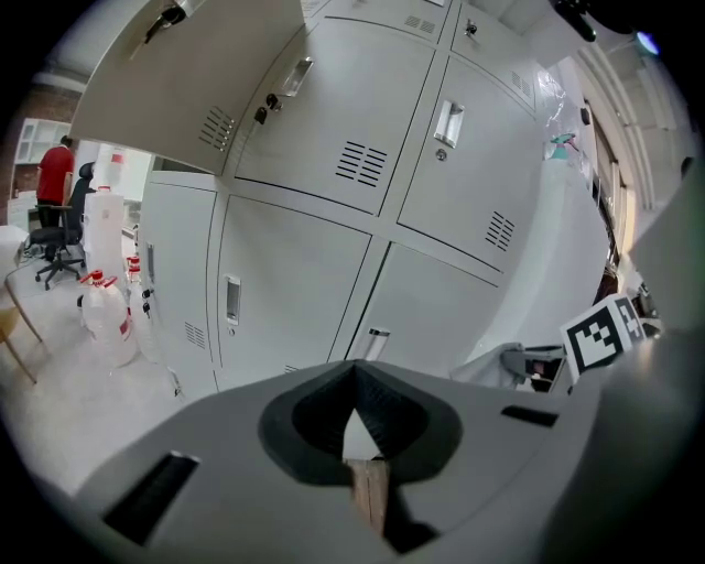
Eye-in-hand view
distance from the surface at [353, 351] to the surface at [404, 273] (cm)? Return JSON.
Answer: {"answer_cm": 17.0}
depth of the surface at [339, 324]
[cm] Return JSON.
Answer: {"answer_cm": 30.0}
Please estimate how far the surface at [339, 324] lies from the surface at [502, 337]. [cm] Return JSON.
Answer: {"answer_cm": 37.9}
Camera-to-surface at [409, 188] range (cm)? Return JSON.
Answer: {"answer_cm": 23.7}
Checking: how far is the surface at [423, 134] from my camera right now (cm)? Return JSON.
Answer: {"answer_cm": 21.0}
